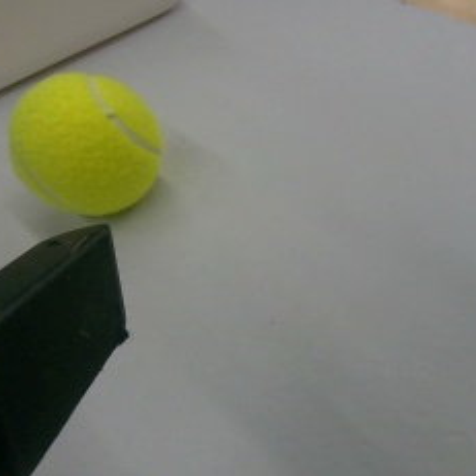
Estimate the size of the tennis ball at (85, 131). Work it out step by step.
Actual span ≈ 6.1 cm
Endpoints: (74, 211), (94, 76)
Span in the image = sqrt((94 - 74)^2 + (211 - 76)^2) = 136 px
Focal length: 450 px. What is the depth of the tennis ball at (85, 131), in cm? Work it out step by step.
Distance from the camera = focal length * actual span / span in the image = 450 * 6.1 / 136 = 20.2 cm
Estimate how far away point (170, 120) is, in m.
0.285
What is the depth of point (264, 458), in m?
0.158
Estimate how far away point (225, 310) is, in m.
0.197
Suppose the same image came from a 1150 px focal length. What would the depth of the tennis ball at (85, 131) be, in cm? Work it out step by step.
Distance from the camera = focal length * actual span / span in the image = 1150 * 6.1 / 136 = 51.6 cm
